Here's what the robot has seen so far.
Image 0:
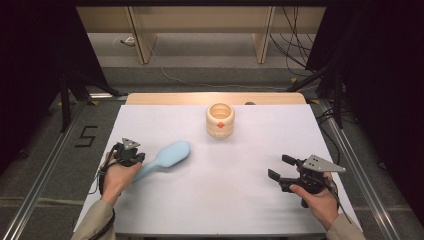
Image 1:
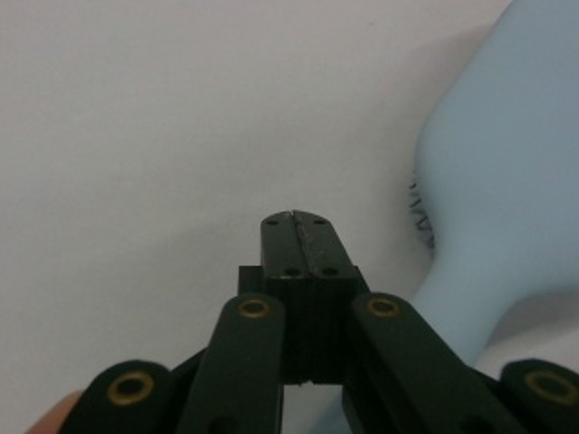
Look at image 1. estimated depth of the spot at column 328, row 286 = 3.0 inches
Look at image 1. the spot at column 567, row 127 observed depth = 4.9 inches
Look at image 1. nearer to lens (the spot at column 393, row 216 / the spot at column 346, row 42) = the spot at column 393, row 216
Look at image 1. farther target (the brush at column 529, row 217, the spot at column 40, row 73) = the spot at column 40, row 73
